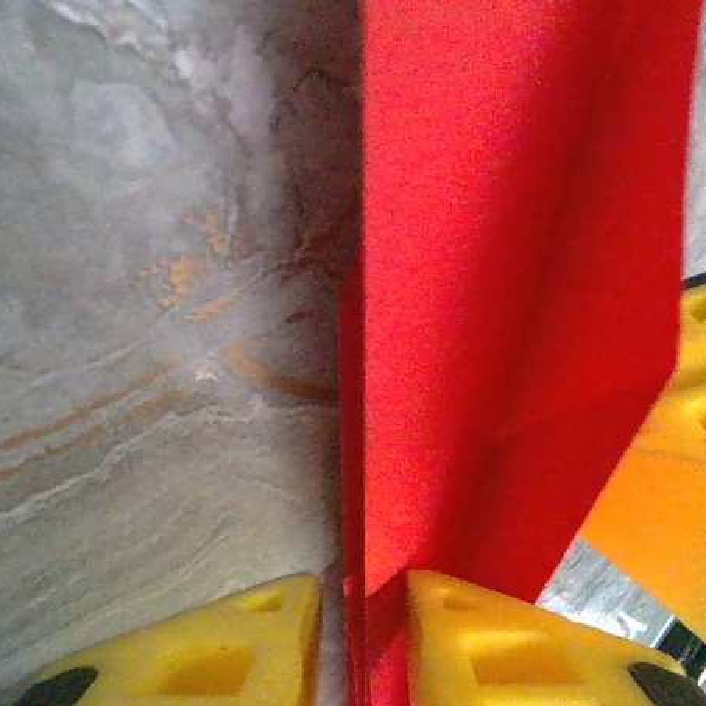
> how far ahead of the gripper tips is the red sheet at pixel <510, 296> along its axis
0.020 metres.
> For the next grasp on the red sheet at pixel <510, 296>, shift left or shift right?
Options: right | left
right
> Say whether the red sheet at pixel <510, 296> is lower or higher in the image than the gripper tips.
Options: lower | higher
higher
